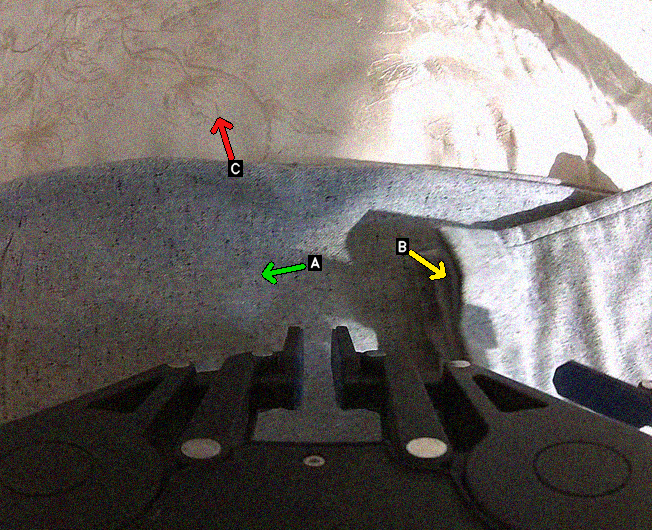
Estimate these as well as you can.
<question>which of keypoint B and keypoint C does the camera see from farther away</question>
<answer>keypoint C</answer>
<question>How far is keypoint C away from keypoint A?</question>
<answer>11.4 cm</answer>
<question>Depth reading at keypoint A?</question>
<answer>19.8 cm</answer>
